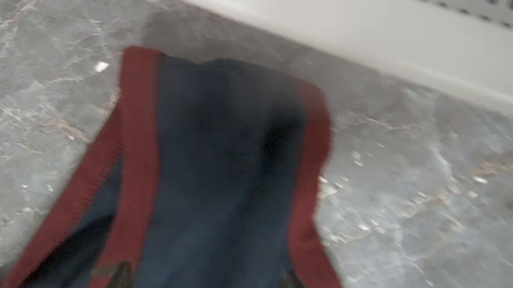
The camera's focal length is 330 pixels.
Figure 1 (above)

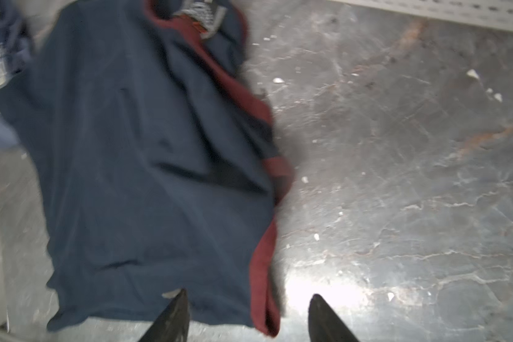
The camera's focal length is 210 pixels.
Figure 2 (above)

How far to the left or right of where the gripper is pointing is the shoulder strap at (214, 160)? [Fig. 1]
Right: 0.004 m
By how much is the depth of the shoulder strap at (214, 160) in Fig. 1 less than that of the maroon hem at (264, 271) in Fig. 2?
0.035 m
